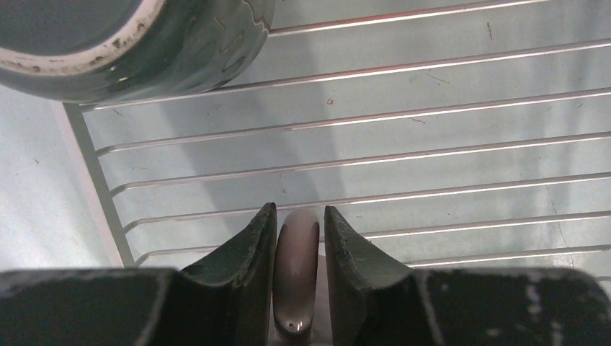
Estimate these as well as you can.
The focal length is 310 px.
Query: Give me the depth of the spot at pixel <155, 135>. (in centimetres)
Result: Around 21.5 centimetres.
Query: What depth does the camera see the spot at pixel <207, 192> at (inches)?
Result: Around 9.0 inches.
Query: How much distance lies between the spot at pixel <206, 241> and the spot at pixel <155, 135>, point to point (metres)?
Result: Around 0.089 metres.
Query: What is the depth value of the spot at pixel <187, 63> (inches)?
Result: Around 3.5 inches.
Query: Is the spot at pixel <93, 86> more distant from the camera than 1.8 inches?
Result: Yes.
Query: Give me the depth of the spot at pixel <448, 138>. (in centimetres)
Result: Around 21.0 centimetres.
